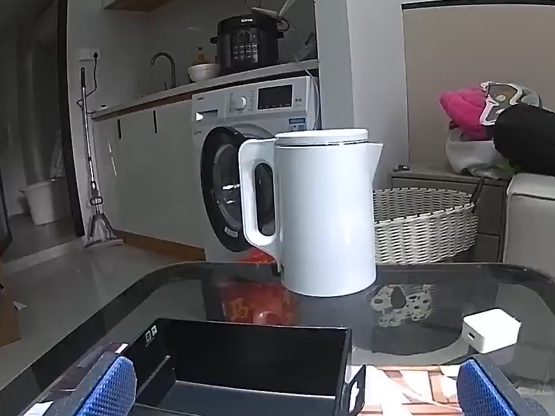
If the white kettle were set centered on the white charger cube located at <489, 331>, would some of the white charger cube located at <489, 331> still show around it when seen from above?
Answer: no
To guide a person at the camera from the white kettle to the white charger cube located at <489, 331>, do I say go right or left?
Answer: right
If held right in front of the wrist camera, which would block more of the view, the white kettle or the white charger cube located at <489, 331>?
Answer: the white kettle
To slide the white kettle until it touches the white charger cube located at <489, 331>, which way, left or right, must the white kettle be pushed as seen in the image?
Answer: right
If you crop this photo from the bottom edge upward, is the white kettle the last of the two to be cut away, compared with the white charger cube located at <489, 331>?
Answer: yes
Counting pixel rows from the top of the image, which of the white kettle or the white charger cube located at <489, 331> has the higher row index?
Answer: the white charger cube
